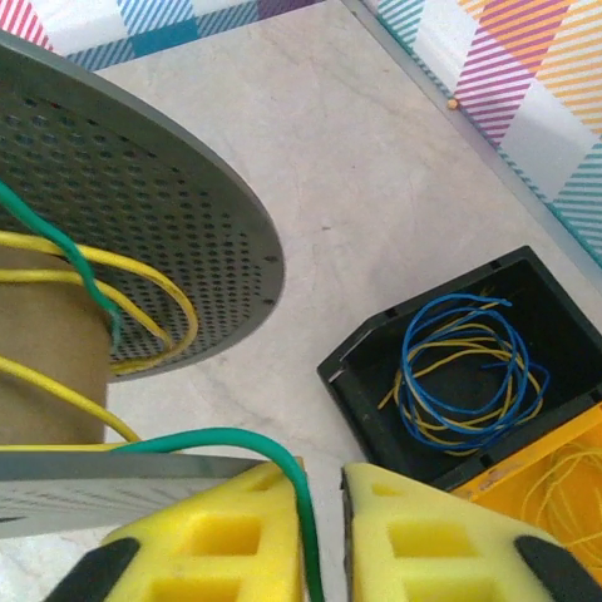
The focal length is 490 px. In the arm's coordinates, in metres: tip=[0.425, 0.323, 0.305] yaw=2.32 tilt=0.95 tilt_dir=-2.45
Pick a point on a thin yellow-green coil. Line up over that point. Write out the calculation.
Thin yellow-green coil: pixel (585, 496)
Where the gripper would land: (293, 545)
Gap right in the image ≈ 0.211 m
Gap up in the image ≈ 0.032 m
Image right, in the arm's axes = (cos(yaw), sin(yaw)) = (cos(2.32), sin(2.32)) = (-0.681, 0.732)
Image up, in the arm's axes = (-sin(yaw), cos(yaw)) = (-0.732, -0.681)
Move = gap right · image right + gap up · image up = 0.211 · (-0.681, 0.732) + 0.032 · (-0.732, -0.681) = (-0.167, 0.133) m
Goal = tip + move = (0.425, 0.323) + (-0.167, 0.133) = (0.258, 0.456) m
Length of the move = √((-0.167)² + 0.133²) = 0.213 m
Lined up already (within 0.02 m)? 0.213 ≥ 0.02, so no
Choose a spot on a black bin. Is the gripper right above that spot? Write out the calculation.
Black bin: pixel (359, 361)
Where the gripper would land: (293, 545)
Gap right in the image ≈ 0.046 m
Gap up in the image ≈ 0.126 m
Image right, in the arm's axes = (cos(yaw), sin(yaw)) = (cos(2.32), sin(2.32)) = (-0.681, 0.732)
Image up, in the arm's axes = (-sin(yaw), cos(yaw)) = (-0.732, -0.681)
Move = gap right · image right + gap up · image up = 0.046 · (-0.681, 0.732) + 0.126 · (-0.732, -0.681) = (-0.124, -0.052) m
Goal = tip + move = (0.425, 0.323) + (-0.124, -0.052) = (0.301, 0.271) m
Length of the move = √((-0.124)² + (-0.052)²) = 0.134 m
Lined up (within 0.02 m)? 0.134 ≥ 0.02, so no
